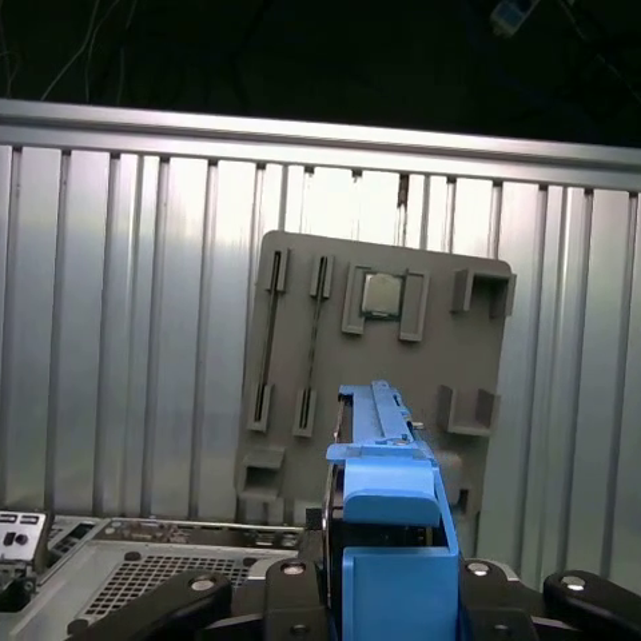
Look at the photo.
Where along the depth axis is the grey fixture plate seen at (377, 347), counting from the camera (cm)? 43.3cm
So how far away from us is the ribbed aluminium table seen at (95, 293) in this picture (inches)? 16.9in
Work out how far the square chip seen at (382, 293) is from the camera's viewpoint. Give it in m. 0.425m
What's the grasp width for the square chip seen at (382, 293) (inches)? 1.2in
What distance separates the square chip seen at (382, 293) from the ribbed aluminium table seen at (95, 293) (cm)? 23.4cm
